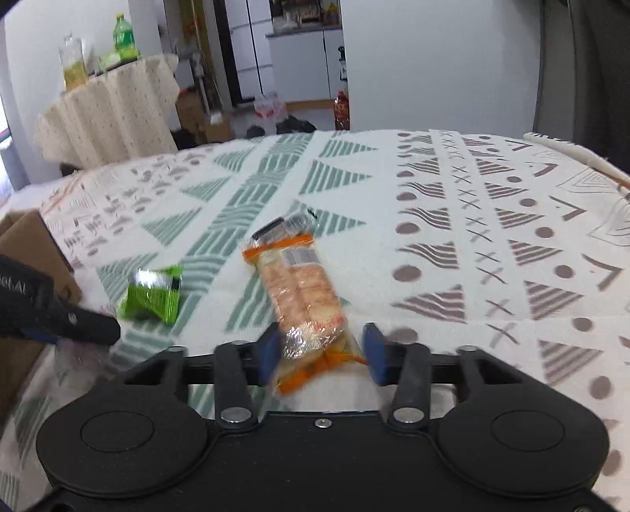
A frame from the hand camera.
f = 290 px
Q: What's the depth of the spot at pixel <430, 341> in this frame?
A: Its depth is about 147mm.
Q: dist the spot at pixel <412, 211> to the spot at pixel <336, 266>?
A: My estimate is 88mm.
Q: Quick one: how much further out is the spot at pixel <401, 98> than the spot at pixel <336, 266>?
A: The spot at pixel <401, 98> is farther by 957mm.
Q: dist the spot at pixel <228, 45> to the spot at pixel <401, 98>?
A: They're about 2440mm apart.
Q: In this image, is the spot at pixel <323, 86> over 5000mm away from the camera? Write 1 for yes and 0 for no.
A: 0
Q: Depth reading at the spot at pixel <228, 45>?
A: About 2421mm from the camera.
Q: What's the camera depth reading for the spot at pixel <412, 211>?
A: The spot at pixel <412, 211> sits about 237mm away.
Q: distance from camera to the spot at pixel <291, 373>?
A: Its depth is about 128mm.
